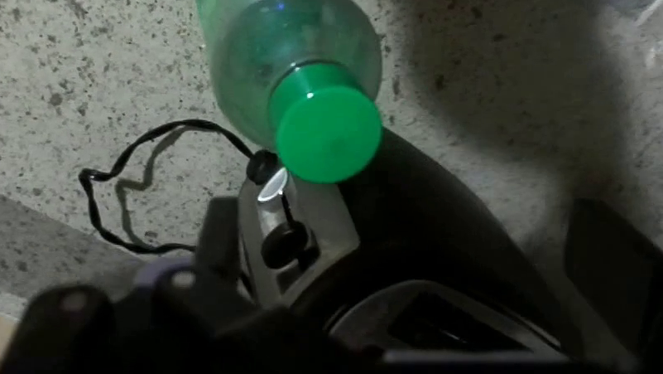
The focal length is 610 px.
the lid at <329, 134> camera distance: 9 in
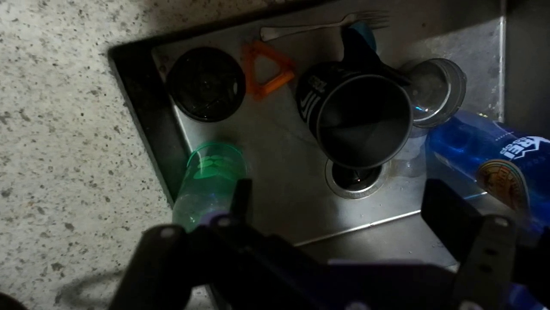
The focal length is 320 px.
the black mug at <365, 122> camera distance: 16 in
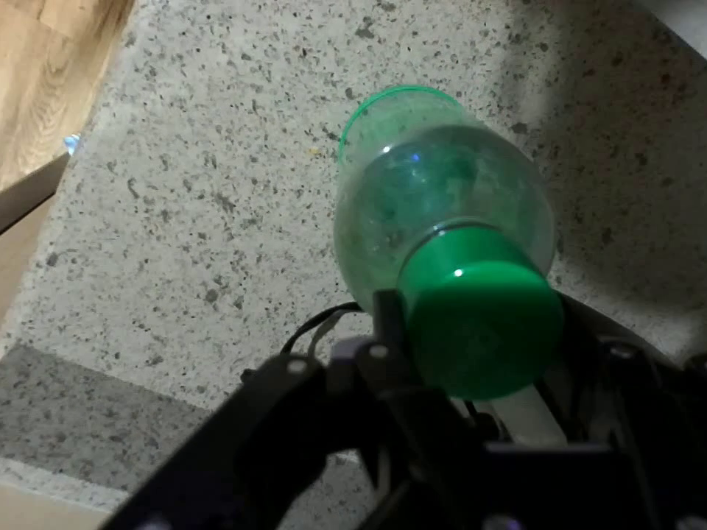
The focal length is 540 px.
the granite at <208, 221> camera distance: 15 in
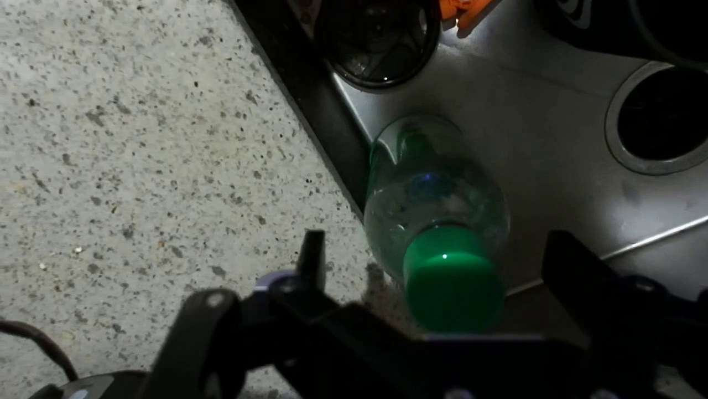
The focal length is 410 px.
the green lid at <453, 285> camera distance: 7 in
